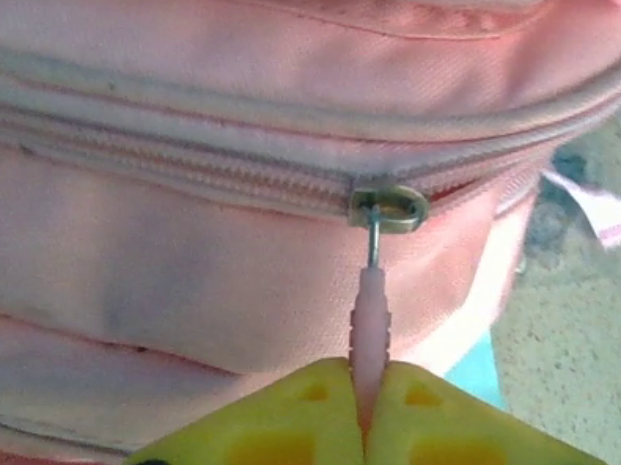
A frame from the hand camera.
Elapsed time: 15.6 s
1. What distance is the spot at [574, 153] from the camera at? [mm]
362
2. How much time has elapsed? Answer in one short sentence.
15.6 seconds have elapsed.
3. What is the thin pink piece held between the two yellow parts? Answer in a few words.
A zipper pull tab
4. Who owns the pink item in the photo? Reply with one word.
Unknown
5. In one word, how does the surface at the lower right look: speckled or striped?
Speckled
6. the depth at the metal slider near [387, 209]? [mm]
111
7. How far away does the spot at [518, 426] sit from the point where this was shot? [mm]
72
